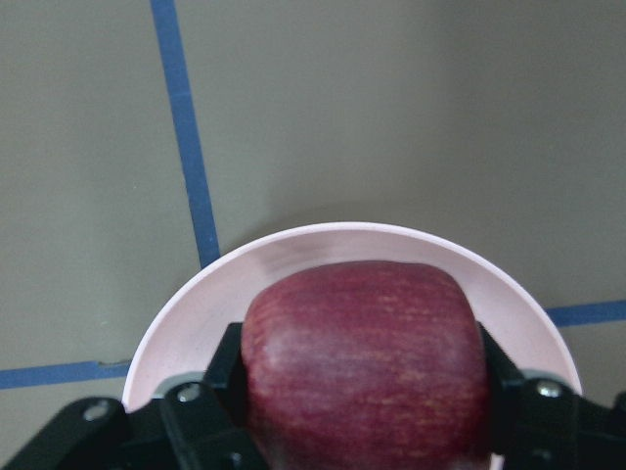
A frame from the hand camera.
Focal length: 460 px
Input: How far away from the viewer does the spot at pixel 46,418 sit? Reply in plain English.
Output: The depth at the spot at pixel 46,418 is 22.9 centimeters.
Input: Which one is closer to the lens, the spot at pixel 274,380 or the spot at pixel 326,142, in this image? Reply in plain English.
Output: Of the spot at pixel 326,142 and the spot at pixel 274,380, the one nearer the lens is the spot at pixel 274,380.
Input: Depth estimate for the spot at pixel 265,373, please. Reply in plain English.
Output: Measured from the camera, the spot at pixel 265,373 is 11.8 centimeters away.
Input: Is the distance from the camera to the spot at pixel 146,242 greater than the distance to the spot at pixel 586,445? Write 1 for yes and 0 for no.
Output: 1
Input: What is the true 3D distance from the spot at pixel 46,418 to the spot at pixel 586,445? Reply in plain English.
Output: The spot at pixel 46,418 and the spot at pixel 586,445 are 24.0 centimeters apart.
